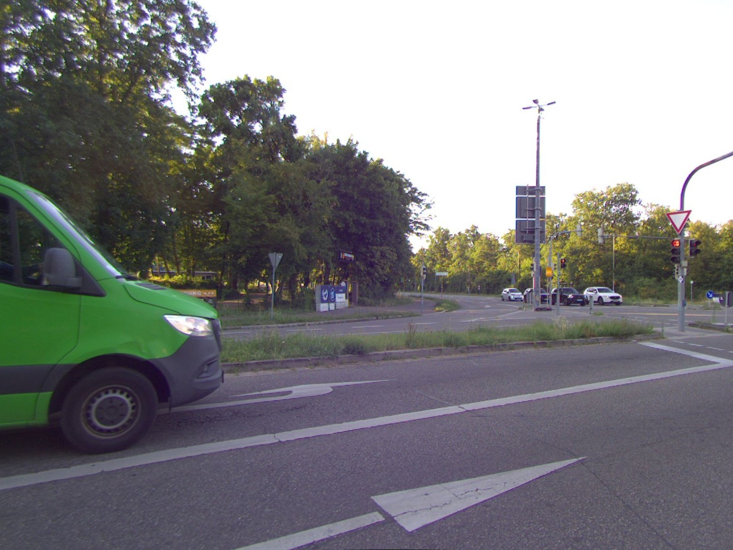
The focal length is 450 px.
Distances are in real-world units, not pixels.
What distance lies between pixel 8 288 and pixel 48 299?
258 mm

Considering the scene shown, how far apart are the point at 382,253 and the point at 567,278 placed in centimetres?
5039

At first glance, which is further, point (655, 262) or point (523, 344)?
point (655, 262)

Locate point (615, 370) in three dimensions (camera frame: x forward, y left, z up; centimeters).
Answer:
(731, -420, -154)

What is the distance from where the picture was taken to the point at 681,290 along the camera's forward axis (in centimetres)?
5893

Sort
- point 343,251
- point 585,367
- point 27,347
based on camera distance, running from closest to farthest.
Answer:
point 27,347 → point 585,367 → point 343,251

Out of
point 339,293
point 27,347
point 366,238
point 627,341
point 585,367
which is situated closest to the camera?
point 27,347

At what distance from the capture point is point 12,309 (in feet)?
12.0

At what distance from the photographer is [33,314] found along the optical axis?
12.2 feet

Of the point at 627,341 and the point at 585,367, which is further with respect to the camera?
the point at 627,341

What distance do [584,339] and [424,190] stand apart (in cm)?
5851

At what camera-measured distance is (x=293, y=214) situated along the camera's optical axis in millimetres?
27940

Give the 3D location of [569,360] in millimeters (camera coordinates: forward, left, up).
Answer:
(8130, -3770, -1523)

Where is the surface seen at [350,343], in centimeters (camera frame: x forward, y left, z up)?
(838, 29, -122)

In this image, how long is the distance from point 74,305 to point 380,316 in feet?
60.6

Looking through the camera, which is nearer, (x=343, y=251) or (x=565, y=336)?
(x=565, y=336)

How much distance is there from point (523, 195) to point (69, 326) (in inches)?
1292

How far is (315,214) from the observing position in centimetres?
3309

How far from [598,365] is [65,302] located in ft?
25.4

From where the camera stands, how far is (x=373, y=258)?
38.7 m

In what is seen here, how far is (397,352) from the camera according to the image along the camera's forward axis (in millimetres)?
8727

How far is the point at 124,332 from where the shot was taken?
4044mm

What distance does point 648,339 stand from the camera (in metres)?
11.3
